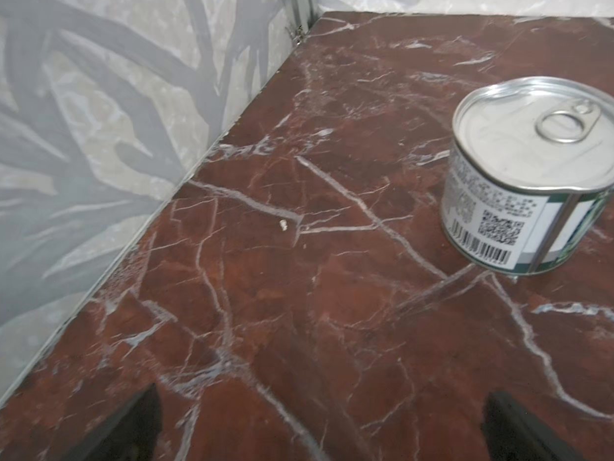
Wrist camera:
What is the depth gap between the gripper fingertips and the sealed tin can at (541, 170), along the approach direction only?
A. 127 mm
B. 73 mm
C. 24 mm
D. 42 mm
B
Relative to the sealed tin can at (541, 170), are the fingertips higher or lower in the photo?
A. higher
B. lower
B
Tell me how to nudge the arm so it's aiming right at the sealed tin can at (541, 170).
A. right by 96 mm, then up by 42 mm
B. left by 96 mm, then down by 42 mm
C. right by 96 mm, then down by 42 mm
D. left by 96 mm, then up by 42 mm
A
